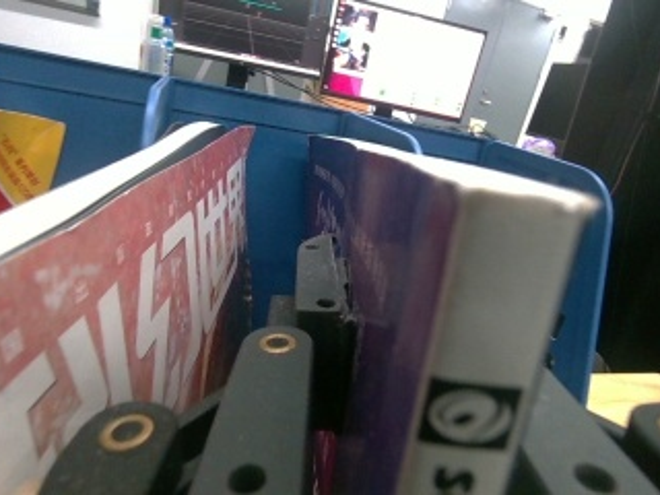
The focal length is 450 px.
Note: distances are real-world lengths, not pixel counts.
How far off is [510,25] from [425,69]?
3011 millimetres

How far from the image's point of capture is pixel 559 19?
420.4 cm

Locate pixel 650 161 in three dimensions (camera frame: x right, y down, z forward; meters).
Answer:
(0.952, -0.255, 1.359)

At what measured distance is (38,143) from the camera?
0.174 m

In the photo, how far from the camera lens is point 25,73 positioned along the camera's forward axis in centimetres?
17.0

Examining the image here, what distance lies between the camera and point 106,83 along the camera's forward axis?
0.588 ft

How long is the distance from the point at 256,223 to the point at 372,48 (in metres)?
1.692

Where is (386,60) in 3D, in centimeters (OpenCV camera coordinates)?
(21.9, -72.8, 175.1)

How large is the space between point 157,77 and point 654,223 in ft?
5.423

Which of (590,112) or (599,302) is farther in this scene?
(590,112)

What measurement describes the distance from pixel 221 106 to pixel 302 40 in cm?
163.8

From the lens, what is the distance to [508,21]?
4.150m

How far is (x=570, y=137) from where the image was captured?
1.383 meters

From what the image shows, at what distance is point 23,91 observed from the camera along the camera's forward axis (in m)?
0.171

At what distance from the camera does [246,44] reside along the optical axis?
1628 mm

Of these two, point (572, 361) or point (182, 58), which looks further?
point (182, 58)

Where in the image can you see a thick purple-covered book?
(452, 310)

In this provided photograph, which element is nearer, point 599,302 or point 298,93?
point 599,302
